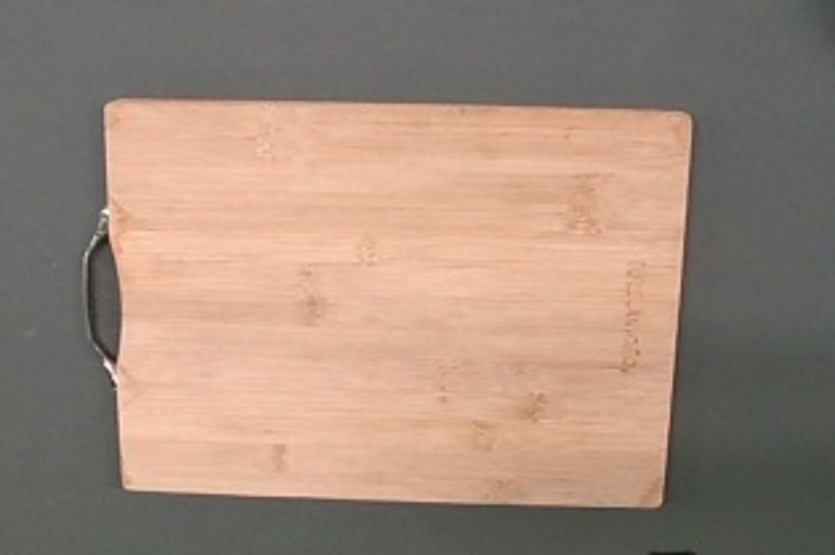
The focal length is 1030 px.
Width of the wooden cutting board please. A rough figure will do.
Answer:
13 inches
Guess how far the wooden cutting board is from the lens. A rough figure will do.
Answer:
24 inches
